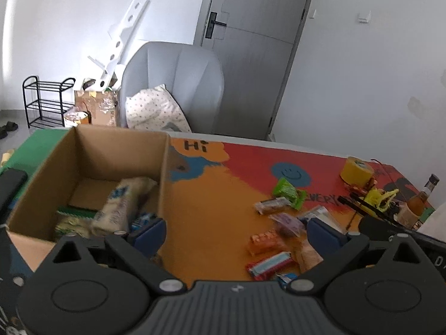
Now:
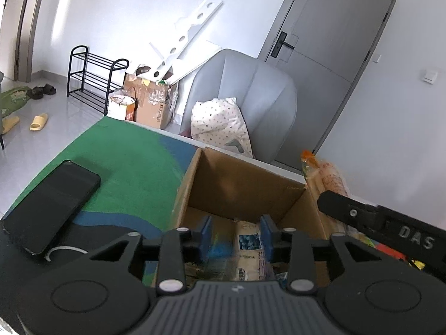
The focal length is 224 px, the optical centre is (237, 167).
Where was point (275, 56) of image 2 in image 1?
[209, 37]
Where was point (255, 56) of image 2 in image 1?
[190, 42]
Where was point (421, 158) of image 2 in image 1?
[370, 97]
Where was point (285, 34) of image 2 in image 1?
[214, 14]
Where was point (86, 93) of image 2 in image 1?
[45, 120]
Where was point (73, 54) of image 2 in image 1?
[25, 87]
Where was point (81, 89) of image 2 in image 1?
[40, 117]
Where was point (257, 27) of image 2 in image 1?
[187, 14]
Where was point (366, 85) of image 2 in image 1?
[307, 42]
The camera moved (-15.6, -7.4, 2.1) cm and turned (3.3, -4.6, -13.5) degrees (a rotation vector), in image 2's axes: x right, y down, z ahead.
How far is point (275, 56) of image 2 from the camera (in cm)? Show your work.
In image 1: (209, 37)
Lens distortion: too large to triangulate
Depth: about 163.6 cm
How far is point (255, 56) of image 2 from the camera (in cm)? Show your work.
In image 1: (190, 42)
Lens distortion: too large to triangulate
Depth: about 165.3 cm
